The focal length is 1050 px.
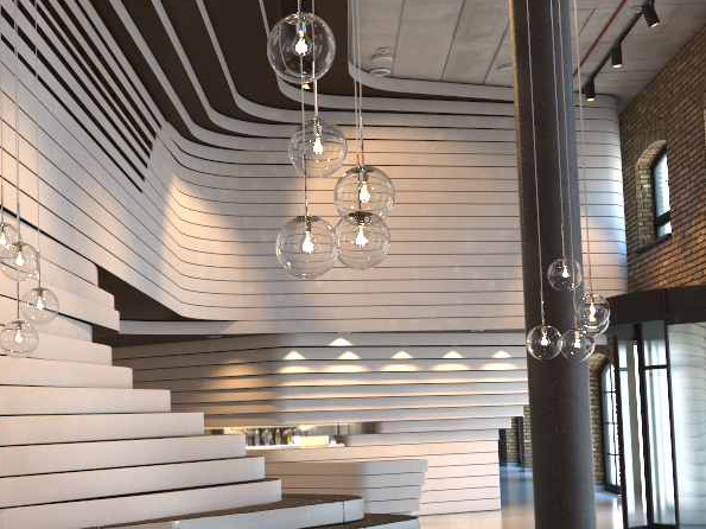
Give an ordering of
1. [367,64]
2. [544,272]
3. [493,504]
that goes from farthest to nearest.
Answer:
[493,504], [367,64], [544,272]

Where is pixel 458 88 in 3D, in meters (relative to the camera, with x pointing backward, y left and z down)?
(-14.94, -1.46, -2.44)

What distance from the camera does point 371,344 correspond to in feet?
48.8

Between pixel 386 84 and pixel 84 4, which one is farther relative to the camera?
pixel 386 84

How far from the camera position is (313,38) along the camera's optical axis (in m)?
2.54

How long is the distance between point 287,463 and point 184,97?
5375mm

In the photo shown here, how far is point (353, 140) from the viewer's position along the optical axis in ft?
48.6

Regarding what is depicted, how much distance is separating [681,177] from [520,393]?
14.5 ft

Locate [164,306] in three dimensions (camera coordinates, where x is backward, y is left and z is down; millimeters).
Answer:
(-12081, 2200, 490)

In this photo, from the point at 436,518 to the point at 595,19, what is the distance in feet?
23.6

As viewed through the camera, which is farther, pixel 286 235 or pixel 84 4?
pixel 84 4

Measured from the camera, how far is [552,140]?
671 centimetres

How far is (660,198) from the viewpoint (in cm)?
1595

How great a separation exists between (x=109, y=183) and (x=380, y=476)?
668 centimetres

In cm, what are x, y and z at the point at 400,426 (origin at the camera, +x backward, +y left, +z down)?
(-1569, -71, 244)

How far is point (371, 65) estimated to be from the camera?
14.1m

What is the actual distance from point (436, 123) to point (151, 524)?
9.58 metres

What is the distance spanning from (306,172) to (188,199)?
10874mm

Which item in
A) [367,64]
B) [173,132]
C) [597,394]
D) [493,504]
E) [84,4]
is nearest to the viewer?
[84,4]

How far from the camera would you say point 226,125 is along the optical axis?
551 inches

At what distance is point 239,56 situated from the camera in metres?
12.3

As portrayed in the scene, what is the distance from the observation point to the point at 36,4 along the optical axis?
7374mm

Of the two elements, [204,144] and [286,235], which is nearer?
[286,235]
